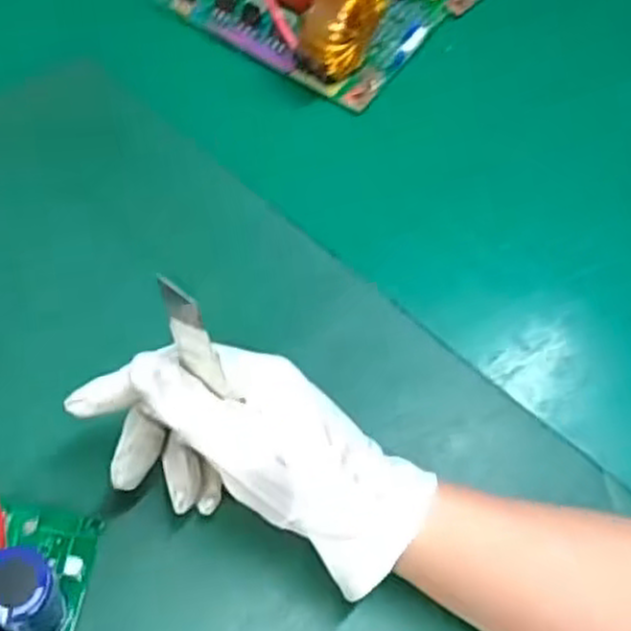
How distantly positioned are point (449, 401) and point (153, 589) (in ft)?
0.60

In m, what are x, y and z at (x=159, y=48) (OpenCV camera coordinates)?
(-0.110, -0.189, 0.530)

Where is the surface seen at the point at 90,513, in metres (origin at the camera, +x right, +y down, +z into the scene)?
(-0.108, 0.096, 0.360)

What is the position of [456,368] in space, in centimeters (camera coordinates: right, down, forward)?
(7.7, 2.9, 43.6)

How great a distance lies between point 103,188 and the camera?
46.8 centimetres

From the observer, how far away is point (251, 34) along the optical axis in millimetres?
539

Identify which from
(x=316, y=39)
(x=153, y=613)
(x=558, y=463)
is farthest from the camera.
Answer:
(x=316, y=39)

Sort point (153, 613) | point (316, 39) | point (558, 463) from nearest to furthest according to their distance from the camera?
point (153, 613)
point (558, 463)
point (316, 39)

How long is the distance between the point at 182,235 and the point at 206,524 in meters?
0.18

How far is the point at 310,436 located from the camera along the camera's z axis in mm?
321

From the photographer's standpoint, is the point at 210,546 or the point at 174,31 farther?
the point at 174,31

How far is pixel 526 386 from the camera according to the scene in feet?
1.46

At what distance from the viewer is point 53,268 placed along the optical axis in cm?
43.8

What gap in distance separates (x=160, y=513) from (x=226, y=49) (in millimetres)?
332

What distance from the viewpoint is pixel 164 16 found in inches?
21.51

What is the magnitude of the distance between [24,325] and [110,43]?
0.747 ft

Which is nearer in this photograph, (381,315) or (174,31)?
(381,315)

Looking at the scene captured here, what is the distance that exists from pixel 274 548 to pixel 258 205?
212 mm

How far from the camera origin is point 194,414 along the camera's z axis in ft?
1.02

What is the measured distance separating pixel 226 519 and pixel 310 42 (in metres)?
0.31

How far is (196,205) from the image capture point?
1.554 ft

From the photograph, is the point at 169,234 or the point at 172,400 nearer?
the point at 172,400

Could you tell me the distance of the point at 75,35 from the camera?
52.6cm
